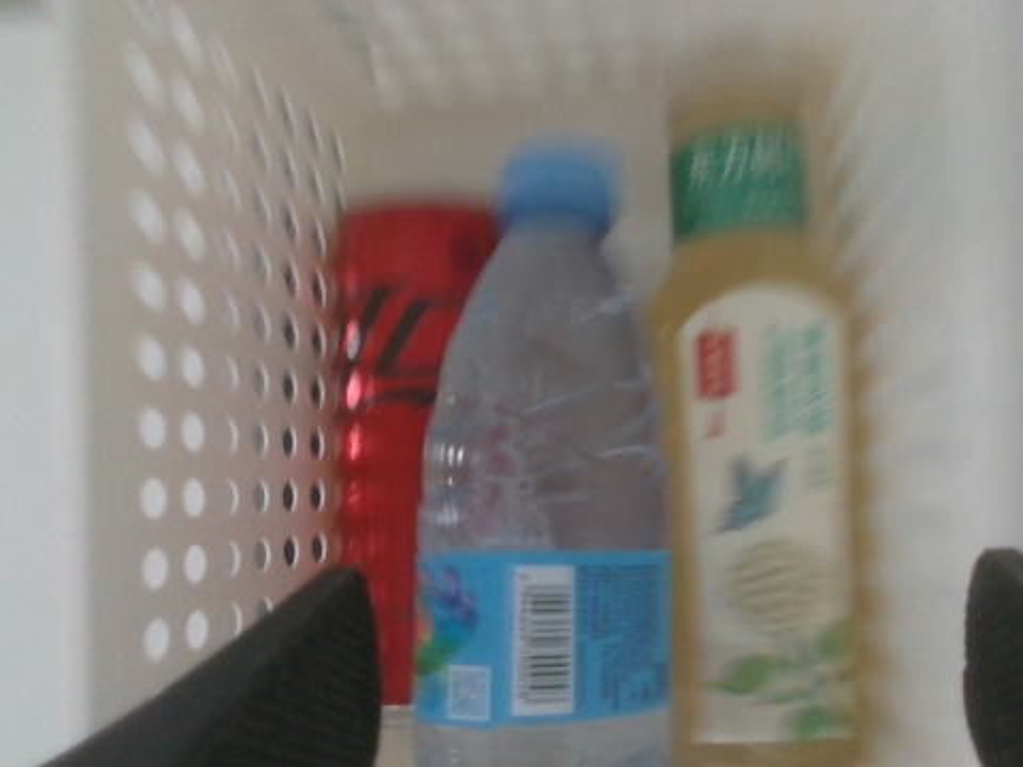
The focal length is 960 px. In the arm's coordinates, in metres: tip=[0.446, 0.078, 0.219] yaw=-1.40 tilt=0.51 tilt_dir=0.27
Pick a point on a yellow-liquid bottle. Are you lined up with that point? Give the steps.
Yellow-liquid bottle: pixel (764, 491)
Spot straight below the gripper: (696, 562)
Error right in the image ≈ 0.018 m
Error up in the image ≈ 0.017 m
Image right, in the arm's axes = (cos(yaw), sin(yaw)) = (cos(-1.40), sin(-1.40)) = (0.170, -0.985)
Image up, in the arm's axes = (-sin(yaw), cos(yaw)) = (0.985, 0.170)
Move = error right × image right + error up × image up = 0.018 × (0.170, -0.985) + 0.017 × (0.985, 0.170) = (0.020, -0.015) m
New position = tip + move = (0.446, 0.078) + (0.020, -0.015) = (0.466, 0.063) m
Distance to move = √(0.020² + (-0.015)²) = 0.025 m
Lined up (within 0.02 m)? 0.025 ≥ 0.02, so no
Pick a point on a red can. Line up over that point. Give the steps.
Red can: pixel (395, 469)
Spot straight below the gripper: (696, 562)
Error right in the image ≈ -0.089 m
Error up in the image ≈ 0.030 m
Image right, in the arm's axes = (cos(yaw), sin(yaw)) = (cos(-1.40), sin(-1.40)) = (0.170, -0.985)
Image up, in the arm's axes = (-sin(yaw), cos(yaw)) = (0.985, 0.170)
Move = error right × image right + error up × image up = -0.089 × (0.170, -0.985) + 0.030 × (0.985, 0.170) = (0.014, 0.093) m
New position = tip + move = (0.446, 0.078) + (0.014, 0.093) = (0.460, 0.171) m
Distance to move = √(0.014² + 0.093²) = 0.094 m
Lined up before the move (within 0.02 m)? 0.094 ≥ 0.02, so no
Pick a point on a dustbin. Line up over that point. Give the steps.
Dustbin: pixel (212, 384)
Spot straight below the gripper: (696, 562)
Error right in the image ≈ -0.123 m
Error up in the image ≈ 0.052 m
Image right, in the arm's axes = (cos(yaw), sin(yaw)) = (cos(-1.40), sin(-1.40)) = (0.170, -0.985)
Image up, in the arm's axes = (-sin(yaw), cos(yaw)) = (0.985, 0.170)
Move = error right × image right + error up × image up = -0.123 × (0.170, -0.985) + 0.052 × (0.985, 0.170) = (0.030, 0.130) m
New position = tip + move = (0.446, 0.078) + (0.030, 0.130) = (0.476, 0.208) m
Distance to move = √(0.030² + 0.130²) = 0.133 m
Lined up before the move (within 0.02 m)? 0.133 ≥ 0.02, so no
